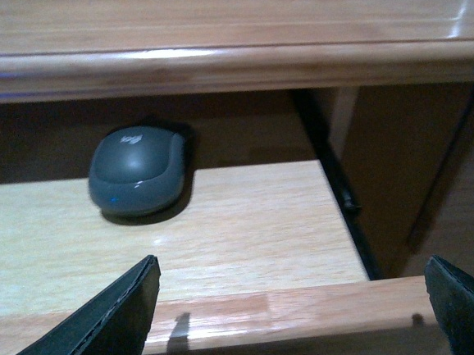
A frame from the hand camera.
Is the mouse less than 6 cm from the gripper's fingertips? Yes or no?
no
